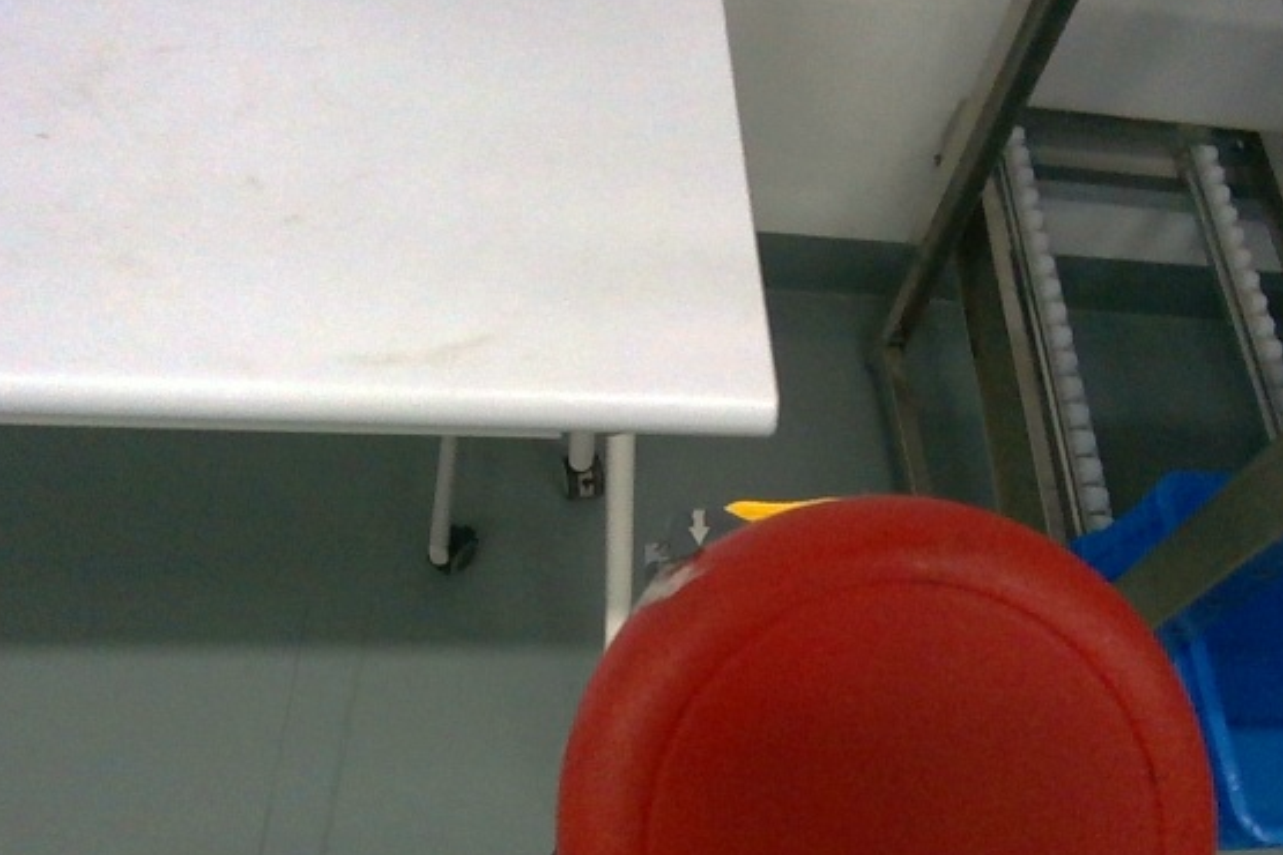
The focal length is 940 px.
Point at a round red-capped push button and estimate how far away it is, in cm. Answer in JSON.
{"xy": [886, 823], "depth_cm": 5.4}
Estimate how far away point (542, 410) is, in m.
0.412
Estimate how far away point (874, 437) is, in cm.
135.1
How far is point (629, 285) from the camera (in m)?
0.451
